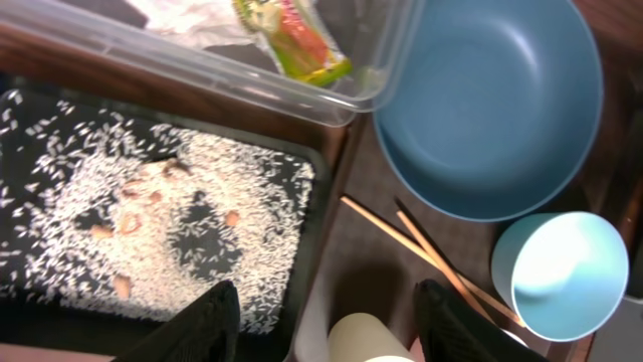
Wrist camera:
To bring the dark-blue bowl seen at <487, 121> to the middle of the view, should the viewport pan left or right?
right

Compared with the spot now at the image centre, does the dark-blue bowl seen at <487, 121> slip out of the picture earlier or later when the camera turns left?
earlier

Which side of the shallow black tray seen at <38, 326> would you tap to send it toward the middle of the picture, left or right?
left

